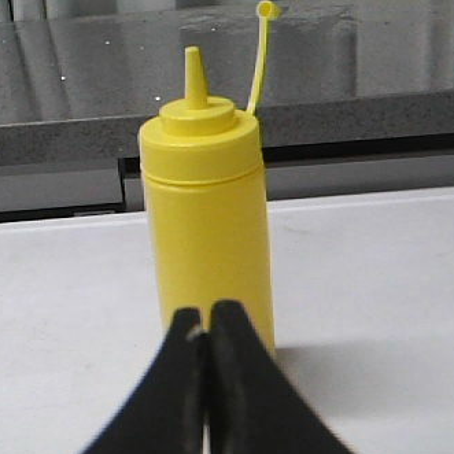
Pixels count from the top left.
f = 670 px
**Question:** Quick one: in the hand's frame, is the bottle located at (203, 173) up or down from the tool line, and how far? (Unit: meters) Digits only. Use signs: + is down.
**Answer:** 0.040

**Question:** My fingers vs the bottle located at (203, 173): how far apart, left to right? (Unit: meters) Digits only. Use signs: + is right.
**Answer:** -0.006

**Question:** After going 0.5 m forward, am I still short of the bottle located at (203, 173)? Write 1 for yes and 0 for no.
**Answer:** 0

